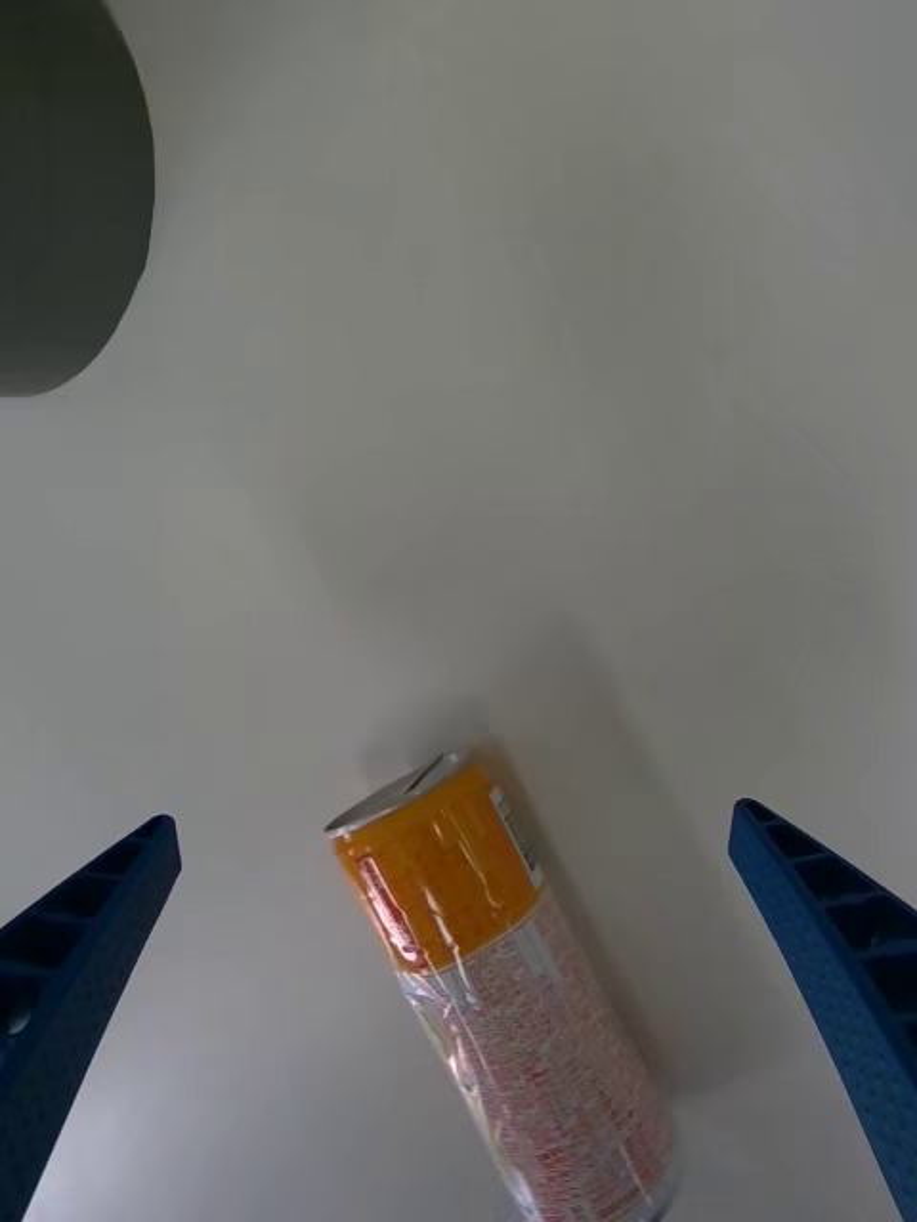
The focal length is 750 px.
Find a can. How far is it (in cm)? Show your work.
Location: (501, 988)
Edge pixels: (435, 1046), (591, 966)
Size in pixels = √((591 - 435)² + (1046 - 966)²) = 175 px
Physical size ≈ 4.9 cm
Depth = focal length × physical size / size in pixels = 750 × 4.9 / 175 = 21.0 cm
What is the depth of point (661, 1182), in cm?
19.8
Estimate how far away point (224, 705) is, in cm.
28.5
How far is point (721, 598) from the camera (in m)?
0.207
